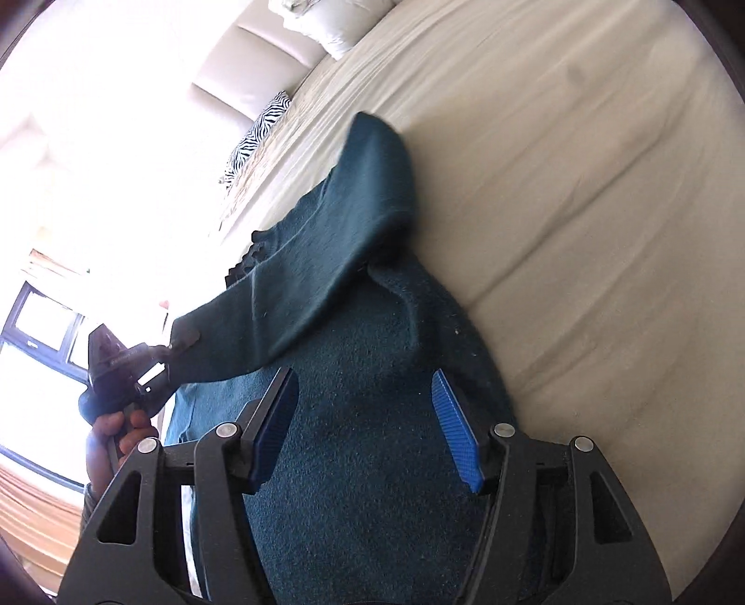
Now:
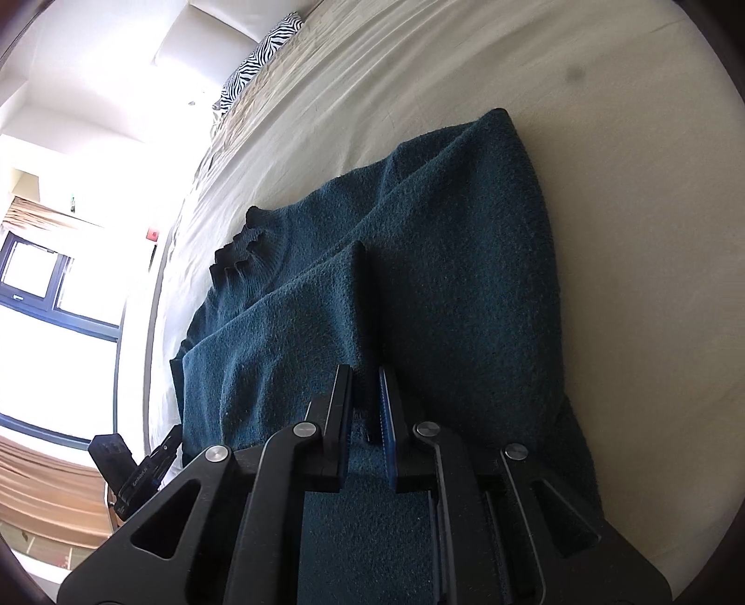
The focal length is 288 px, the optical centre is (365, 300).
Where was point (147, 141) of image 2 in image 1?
[159, 212]
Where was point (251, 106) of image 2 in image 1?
[252, 177]
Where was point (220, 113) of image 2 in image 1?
[225, 186]
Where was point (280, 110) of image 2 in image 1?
[273, 173]
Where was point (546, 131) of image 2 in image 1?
[404, 135]
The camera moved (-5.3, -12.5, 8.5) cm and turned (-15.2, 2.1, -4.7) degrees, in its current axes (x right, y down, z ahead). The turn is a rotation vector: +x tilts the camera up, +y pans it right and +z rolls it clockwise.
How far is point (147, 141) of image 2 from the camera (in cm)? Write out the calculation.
In image 1: (159, 212)
Lens distortion: too large to triangulate
Depth by eye ≈ 148.3 cm
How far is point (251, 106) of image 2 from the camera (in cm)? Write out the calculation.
In image 1: (252, 177)
Lens distortion: too large to triangulate
Depth by eye ≈ 65.1 cm
